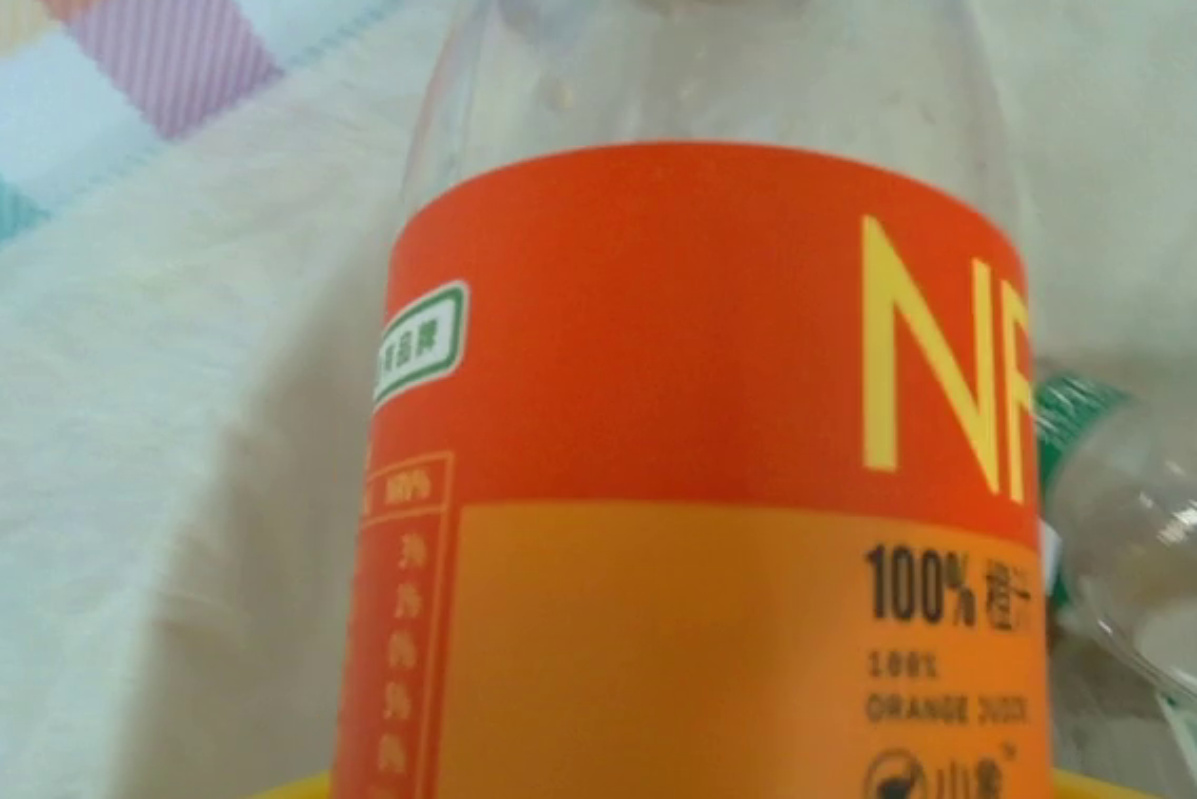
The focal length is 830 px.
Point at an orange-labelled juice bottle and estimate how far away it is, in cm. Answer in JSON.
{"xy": [696, 568], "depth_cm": 5.3}
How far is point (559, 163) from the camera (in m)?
0.061
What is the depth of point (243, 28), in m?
0.518
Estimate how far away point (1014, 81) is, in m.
0.146
